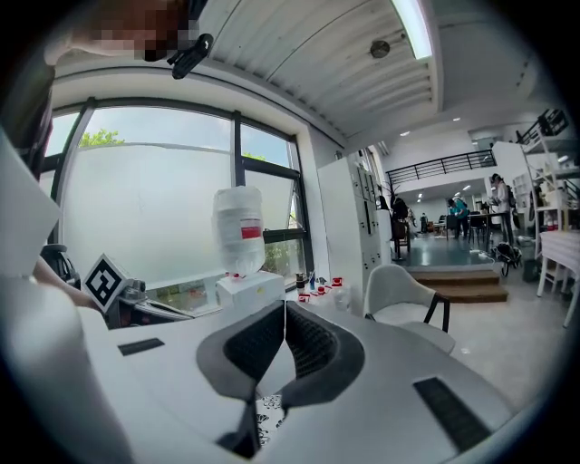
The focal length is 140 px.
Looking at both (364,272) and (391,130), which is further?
(391,130)

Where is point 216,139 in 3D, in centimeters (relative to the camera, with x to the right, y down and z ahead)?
(-73.3, -98.1, 115.3)

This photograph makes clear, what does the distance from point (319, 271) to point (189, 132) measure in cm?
214.7

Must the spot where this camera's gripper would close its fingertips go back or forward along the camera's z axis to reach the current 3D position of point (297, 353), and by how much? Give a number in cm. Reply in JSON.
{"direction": "back", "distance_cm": 2.6}

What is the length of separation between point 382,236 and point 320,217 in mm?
1102

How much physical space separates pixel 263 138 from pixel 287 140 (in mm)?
422

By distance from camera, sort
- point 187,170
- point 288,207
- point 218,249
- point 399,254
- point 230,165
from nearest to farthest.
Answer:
point 218,249
point 187,170
point 230,165
point 288,207
point 399,254

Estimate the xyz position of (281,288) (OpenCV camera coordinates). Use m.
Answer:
(-0.031, 0.297, 0.711)

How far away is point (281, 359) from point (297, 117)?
8.232 ft

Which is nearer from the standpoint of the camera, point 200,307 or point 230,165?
point 200,307

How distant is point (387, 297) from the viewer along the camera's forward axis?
0.688m

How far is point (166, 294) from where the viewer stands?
853mm

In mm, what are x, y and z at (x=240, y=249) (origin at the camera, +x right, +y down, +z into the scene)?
(-222, 75, 632)

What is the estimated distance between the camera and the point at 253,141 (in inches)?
57.68

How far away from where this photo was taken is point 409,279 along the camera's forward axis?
668 mm

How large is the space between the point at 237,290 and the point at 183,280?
2.524 feet

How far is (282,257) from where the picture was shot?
5.551 feet

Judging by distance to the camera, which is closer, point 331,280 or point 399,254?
point 331,280

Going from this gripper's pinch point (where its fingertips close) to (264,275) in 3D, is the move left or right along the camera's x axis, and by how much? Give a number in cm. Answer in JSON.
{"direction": "left", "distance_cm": 12.1}

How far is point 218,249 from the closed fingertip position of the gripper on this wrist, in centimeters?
61.3

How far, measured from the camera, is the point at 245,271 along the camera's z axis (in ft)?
2.166

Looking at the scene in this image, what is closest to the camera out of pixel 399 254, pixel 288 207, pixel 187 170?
pixel 187 170

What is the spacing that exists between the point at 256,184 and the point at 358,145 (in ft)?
7.283

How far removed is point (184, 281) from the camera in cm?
95.7

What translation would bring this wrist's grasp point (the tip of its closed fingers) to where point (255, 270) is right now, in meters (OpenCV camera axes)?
(-0.163, 0.142, 0.596)

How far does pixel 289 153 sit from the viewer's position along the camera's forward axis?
1.882 m

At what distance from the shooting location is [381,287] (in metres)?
0.704
